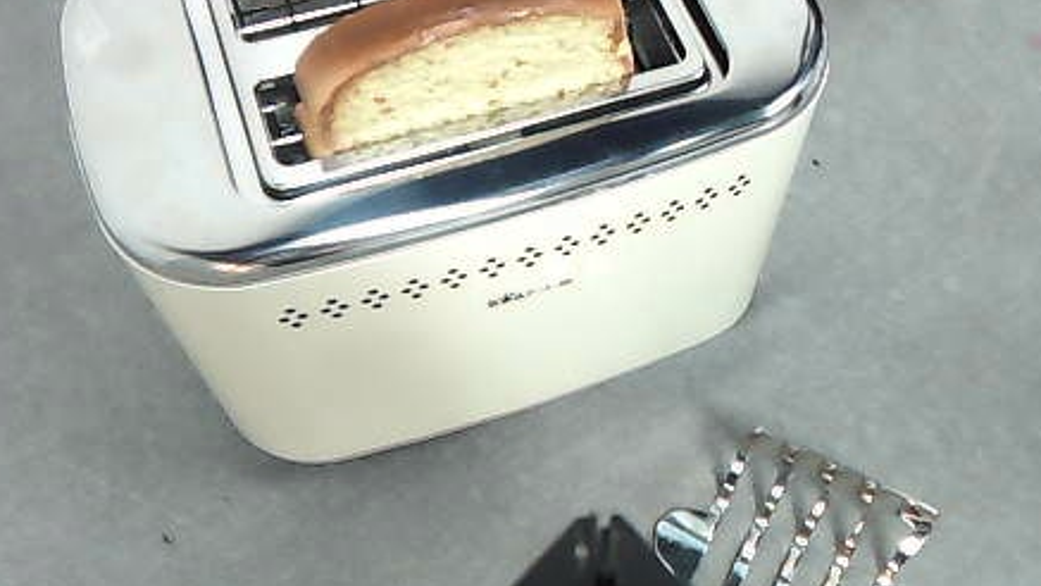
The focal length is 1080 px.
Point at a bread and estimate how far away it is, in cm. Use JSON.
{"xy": [472, 51], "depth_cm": 31.8}
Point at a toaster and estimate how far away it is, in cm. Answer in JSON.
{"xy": [382, 296], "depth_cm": 35.0}
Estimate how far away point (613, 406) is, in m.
0.498
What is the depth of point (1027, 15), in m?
0.620
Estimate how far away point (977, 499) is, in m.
0.485
